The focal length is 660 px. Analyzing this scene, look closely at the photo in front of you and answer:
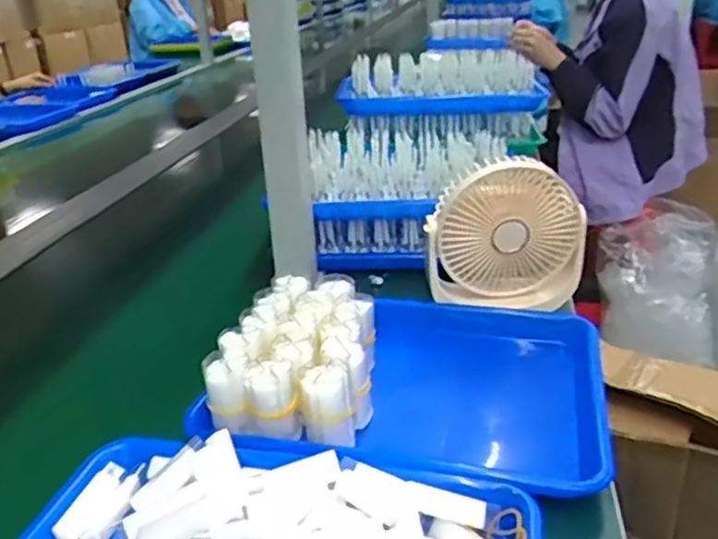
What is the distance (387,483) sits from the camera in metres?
0.444

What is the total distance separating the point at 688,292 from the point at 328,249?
1.138 metres

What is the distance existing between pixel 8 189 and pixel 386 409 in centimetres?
132.3

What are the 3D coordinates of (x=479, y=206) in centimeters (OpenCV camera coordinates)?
(11.8, -6.2, 64.3)

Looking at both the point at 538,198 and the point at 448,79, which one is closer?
the point at 538,198

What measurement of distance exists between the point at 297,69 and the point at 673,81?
1011 millimetres

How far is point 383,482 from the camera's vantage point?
44.5 cm

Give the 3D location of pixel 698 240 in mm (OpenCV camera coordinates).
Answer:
(859, -74, 1659)

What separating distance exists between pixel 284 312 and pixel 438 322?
0.549ft

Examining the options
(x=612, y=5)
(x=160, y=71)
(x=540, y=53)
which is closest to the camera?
(x=612, y=5)

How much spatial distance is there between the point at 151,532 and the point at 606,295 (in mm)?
1477

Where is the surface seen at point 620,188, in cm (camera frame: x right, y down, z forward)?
(64.8, -20.0, 162.3)

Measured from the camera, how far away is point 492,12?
1.950 meters

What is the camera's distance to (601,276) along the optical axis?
167.1cm

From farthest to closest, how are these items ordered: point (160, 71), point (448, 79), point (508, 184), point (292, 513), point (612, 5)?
point (160, 71)
point (612, 5)
point (448, 79)
point (508, 184)
point (292, 513)

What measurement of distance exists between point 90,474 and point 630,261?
146.1cm

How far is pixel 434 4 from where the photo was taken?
2.107 m

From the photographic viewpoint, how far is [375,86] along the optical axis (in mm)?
1038

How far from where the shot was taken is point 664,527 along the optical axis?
67.9cm

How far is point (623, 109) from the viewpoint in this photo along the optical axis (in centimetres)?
141.6

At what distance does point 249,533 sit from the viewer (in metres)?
0.424

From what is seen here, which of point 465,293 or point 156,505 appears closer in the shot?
point 156,505
